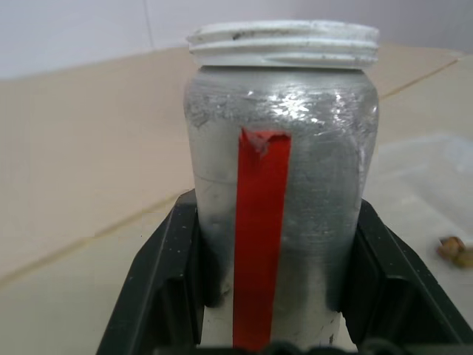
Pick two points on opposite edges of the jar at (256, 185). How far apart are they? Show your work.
Physical size: about 3.7 cm
Edges: (195, 185), (363, 185)
Size in the image = 363 - 195 = 168 px
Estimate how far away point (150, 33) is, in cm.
54.9
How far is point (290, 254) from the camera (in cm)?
6.2
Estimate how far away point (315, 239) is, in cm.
6.1
